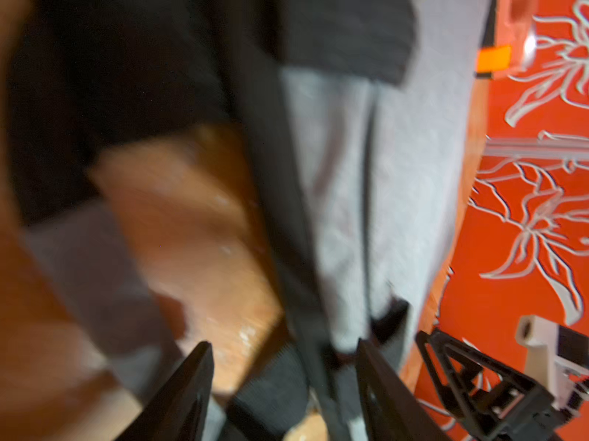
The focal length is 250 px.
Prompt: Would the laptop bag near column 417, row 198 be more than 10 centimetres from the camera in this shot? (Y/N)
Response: Y

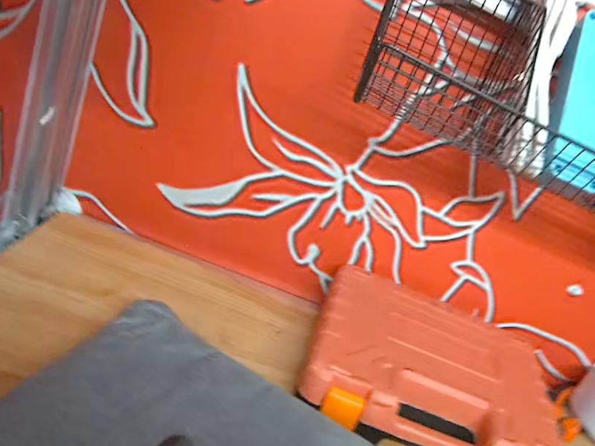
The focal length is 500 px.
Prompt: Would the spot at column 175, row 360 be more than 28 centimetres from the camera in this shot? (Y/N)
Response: Y

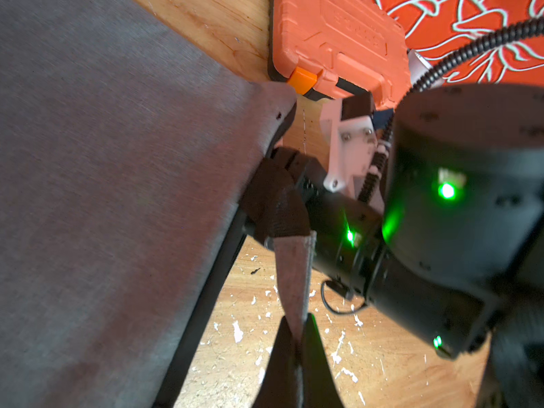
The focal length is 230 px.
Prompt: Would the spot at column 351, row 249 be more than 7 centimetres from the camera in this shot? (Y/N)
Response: Y

